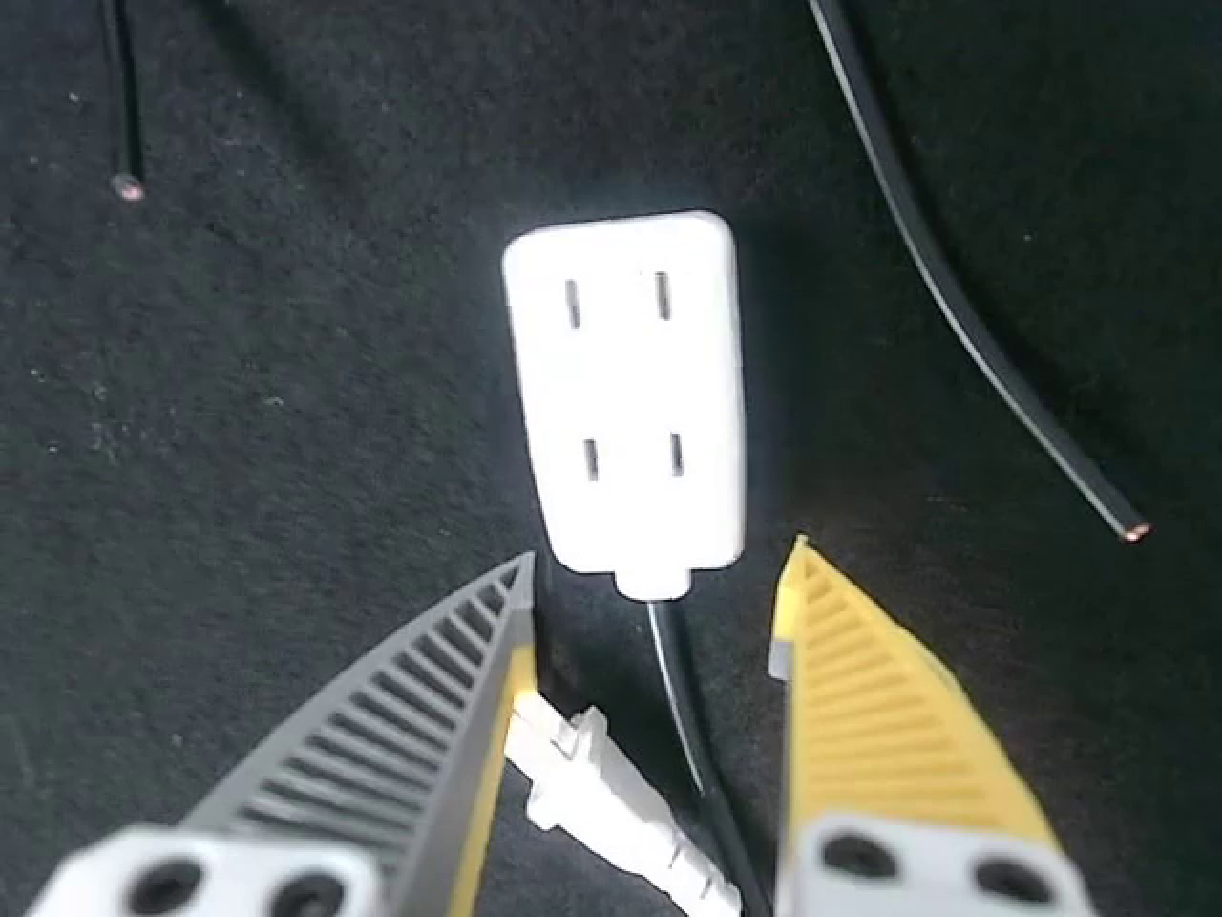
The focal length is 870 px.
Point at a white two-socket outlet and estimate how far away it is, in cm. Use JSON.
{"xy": [621, 304], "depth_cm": 11.4}
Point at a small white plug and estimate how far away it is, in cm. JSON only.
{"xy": [587, 791], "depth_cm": 13.9}
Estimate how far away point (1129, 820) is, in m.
0.137
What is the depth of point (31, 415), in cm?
16.2
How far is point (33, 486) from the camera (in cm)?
16.5
